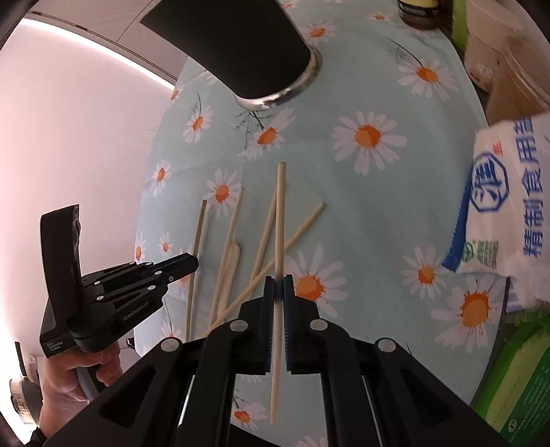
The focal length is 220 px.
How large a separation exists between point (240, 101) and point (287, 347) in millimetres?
256

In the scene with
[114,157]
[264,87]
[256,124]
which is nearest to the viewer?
[264,87]

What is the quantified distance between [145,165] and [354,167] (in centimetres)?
154.1

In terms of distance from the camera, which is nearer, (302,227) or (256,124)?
(302,227)

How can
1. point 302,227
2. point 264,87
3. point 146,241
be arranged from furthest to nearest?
point 146,241, point 264,87, point 302,227

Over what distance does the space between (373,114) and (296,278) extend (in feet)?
0.51

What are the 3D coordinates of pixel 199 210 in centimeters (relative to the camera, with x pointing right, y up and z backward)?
(-8.7, 1.5, -24.4)

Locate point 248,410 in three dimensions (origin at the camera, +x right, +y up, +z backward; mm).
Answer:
(-29, -202, -174)

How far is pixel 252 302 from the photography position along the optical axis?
0.309 feet

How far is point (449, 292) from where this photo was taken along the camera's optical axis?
11.4 centimetres

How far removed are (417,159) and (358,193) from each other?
0.06m

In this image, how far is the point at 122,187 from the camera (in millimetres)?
1176

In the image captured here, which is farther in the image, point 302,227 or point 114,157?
point 114,157

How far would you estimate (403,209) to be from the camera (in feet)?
0.46

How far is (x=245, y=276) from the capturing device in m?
0.20

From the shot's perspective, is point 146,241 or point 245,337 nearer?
point 245,337

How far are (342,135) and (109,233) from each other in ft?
4.81

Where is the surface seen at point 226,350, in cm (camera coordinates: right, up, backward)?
(-1.6, -4.3, -6.4)

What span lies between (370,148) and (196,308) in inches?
9.37

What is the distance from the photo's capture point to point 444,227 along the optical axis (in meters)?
0.12

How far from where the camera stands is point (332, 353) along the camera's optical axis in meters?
0.06

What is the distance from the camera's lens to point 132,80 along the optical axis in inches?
41.33

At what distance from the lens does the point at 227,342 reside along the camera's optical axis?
6.8 cm
